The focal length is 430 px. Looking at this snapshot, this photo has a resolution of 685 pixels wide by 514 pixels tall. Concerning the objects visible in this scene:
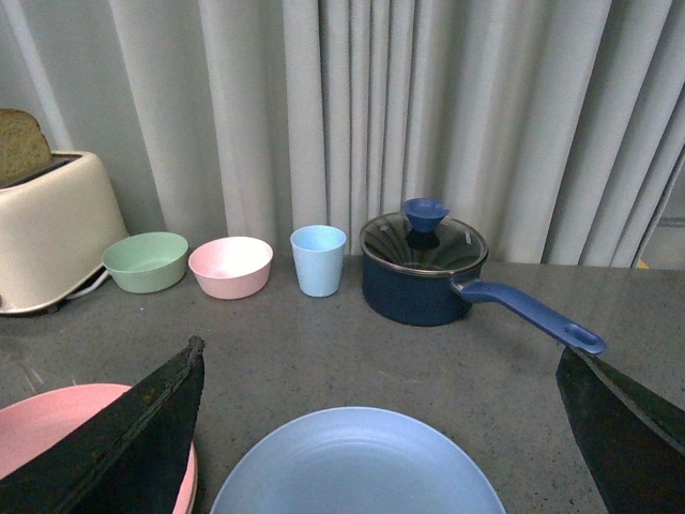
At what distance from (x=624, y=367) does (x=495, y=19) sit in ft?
1.46

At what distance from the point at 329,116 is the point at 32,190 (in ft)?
1.27

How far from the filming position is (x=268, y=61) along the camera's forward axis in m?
0.59

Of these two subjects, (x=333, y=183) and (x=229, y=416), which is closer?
(x=229, y=416)

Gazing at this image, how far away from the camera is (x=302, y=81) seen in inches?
22.06

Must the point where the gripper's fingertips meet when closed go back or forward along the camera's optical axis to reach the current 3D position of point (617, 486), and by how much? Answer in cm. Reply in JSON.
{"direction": "back", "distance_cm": 1.9}

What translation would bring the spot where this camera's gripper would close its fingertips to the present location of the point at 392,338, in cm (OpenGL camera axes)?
(5.3, -7.3, -42.8)

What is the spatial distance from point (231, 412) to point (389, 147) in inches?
15.88

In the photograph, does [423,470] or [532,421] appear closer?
[423,470]

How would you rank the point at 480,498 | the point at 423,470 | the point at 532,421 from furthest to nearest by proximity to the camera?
the point at 532,421
the point at 423,470
the point at 480,498

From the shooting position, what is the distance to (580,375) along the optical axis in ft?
0.30

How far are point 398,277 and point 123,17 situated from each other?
47.3 centimetres

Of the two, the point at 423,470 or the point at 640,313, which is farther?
the point at 640,313

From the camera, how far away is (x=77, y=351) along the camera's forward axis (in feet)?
1.66

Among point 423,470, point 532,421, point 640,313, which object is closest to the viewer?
point 423,470

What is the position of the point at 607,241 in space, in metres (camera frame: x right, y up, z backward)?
(0.421, 0.033, -0.674)

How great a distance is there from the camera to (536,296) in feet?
2.04

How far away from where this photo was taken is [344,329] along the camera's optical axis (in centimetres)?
54.5

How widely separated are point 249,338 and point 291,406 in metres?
0.12

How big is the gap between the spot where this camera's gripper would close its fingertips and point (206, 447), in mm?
356

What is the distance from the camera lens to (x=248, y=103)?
595 mm

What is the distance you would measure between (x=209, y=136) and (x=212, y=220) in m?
0.15

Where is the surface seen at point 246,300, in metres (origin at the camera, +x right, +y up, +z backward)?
(-0.135, -0.054, -0.599)

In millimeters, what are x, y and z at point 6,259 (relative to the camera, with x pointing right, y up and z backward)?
(-404, 3, -508)

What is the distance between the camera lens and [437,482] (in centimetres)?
35.4

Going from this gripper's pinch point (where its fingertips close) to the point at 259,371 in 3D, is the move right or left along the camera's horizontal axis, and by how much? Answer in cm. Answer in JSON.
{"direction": "left", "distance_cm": 10.2}

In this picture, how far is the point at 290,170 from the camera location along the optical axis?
0.66 meters
